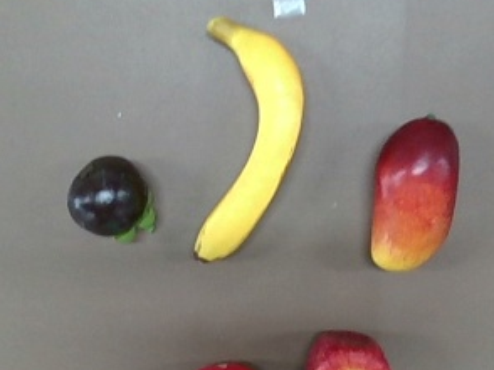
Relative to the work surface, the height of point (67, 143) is 0.0 cm.
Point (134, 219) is 3.7 cm above the work surface.
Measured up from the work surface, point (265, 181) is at 2.9 cm.
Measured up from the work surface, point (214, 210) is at 1.8 cm.
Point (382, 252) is 4.0 cm above the work surface.
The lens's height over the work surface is 53.1 cm.
